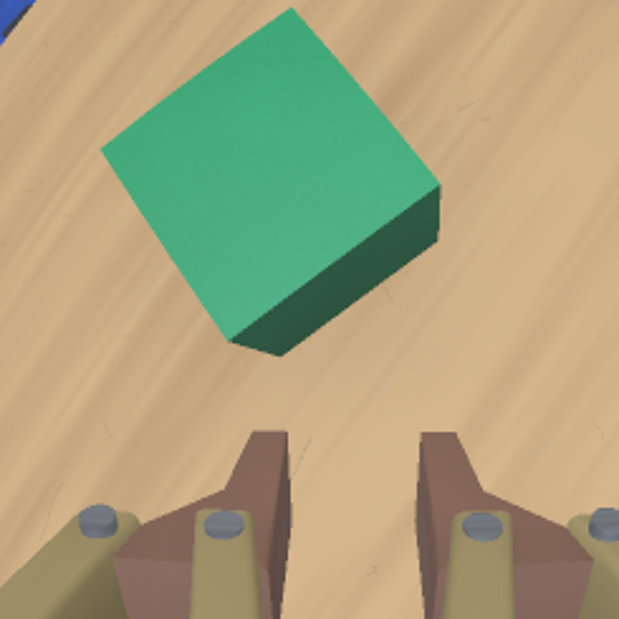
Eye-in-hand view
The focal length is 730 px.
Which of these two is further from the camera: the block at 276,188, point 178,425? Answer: point 178,425
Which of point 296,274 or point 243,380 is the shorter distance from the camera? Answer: point 296,274
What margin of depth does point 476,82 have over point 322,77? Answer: 4.0 cm
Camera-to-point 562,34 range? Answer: 16.2 cm
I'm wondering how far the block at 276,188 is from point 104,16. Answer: 9.9 cm
